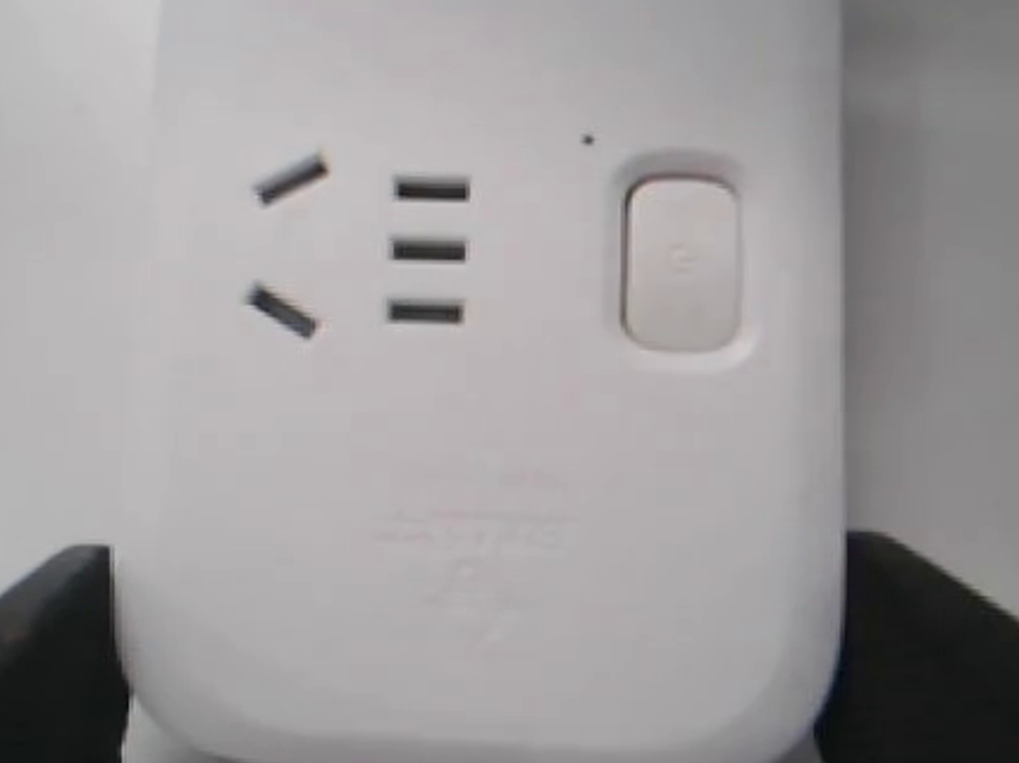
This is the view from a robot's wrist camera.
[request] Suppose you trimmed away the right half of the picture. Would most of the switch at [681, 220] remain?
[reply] no
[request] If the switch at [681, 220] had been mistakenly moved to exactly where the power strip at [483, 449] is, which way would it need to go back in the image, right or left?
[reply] right
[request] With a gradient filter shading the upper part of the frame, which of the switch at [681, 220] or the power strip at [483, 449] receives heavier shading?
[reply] the switch
